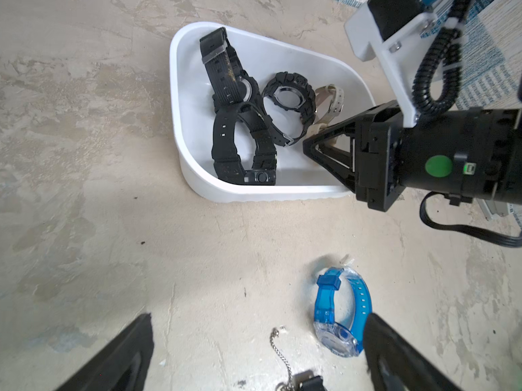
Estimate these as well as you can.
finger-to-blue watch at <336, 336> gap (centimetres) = 14.3
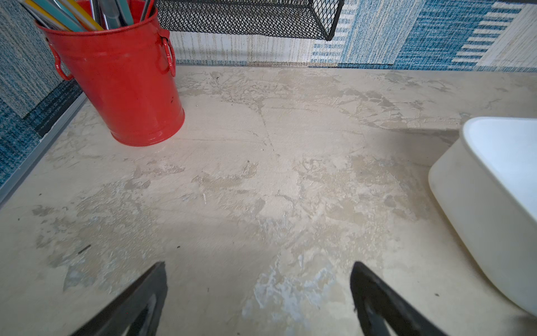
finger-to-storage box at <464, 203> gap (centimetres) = 19.2
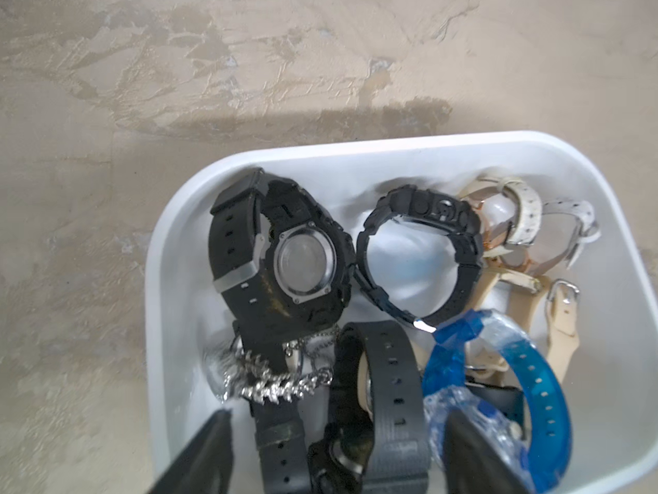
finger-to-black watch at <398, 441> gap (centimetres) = 4.9
